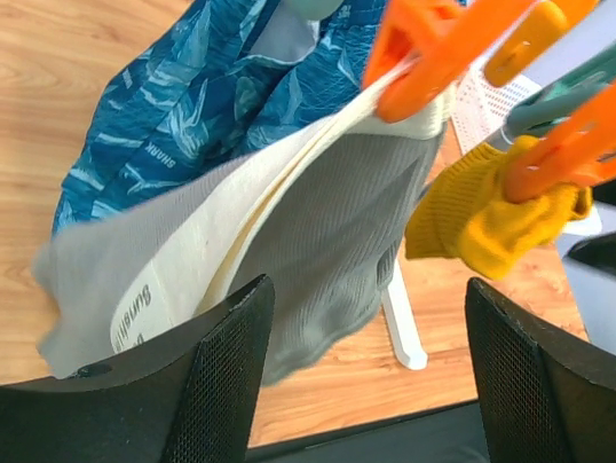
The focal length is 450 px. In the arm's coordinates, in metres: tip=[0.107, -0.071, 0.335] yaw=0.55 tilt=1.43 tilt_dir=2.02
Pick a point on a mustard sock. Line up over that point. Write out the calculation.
Mustard sock: at (465, 221)
Where the gripper would land: (151, 409)
Error right in the picture ~ 0.022 m
Error up in the picture ~ 0.021 m
Picture right, in the arm's axes = (cos(yaw), sin(yaw)) = (cos(0.55), sin(0.55)) = (0.853, 0.523)
Picture up, in the arm's axes = (-sin(yaw), cos(yaw)) = (-0.523, 0.853)
Move = error right * picture right + error up * picture up = 0.022 * (0.853, 0.523) + 0.021 * (-0.523, 0.853) = (0.008, 0.029) m
Target = tip + move = (0.107, -0.071) + (0.008, 0.029) = (0.115, -0.042) m
Distance to move = sqrt(0.008**2 + 0.029**2) = 0.030 m
Lined up to begin with (within 0.02 m)? 0.030 >= 0.02, so no
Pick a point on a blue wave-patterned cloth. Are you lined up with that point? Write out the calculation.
Blue wave-patterned cloth: at (198, 102)
Where the gripper would land: (151, 409)
Error right in the picture ~ -0.049 m, ignoring height (the point only appears right of the landing spot because of the viewpoint)
Error up in the picture ~ 0.194 m
Picture right, in the arm's axes = (cos(yaw), sin(yaw)) = (cos(0.55), sin(0.55)) = (0.853, 0.523)
Picture up, in the arm's axes = (-sin(yaw), cos(yaw)) = (-0.523, 0.853)
Move = error right * picture right + error up * picture up = -0.049 * (0.853, 0.523) + 0.194 * (-0.523, 0.853) = (-0.143, 0.140) m
Target = tip + move = (0.107, -0.071) + (-0.143, 0.140) = (-0.036, 0.069) m
Distance to move = sqrt((-0.143)**2 + 0.140**2) = 0.200 m
Lined up (within 0.02 m)? 0.200 >= 0.02, so no
